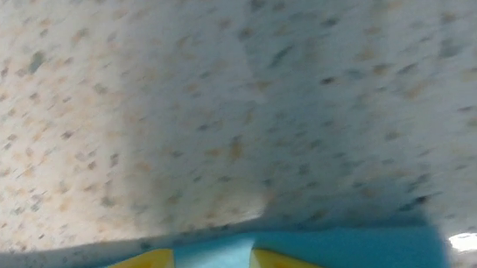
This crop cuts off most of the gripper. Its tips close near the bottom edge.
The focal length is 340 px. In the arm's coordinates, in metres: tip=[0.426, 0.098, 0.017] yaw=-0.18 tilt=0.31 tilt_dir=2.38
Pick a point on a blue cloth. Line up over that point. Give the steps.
Blue cloth: at (403, 261)
Where the gripper would land: (214, 259)
Gap right in the picture ≈ 0.046 m
Gap up in the picture ≈ 0.009 m
Picture right, in the arm's axes = (cos(yaw), sin(yaw)) = (cos(-0.18), sin(-0.18)) = (0.984, -0.179)
Picture up, in the arm's axes = (-sin(yaw), cos(yaw)) = (0.179, 0.984)
Move = gap right × picture right + gap up × picture up = 0.046 × (0.984, -0.179) + 0.009 × (0.179, 0.984) = (0.047, 0.001) m
Target = tip + move = (0.426, 0.098) + (0.047, 0.001) = (0.473, 0.099) m
Distance to move = √(0.047² + 0.001²) = 0.047 m
Lined up to begin with (within 0.02 m)? 0.047 ≥ 0.02, so no
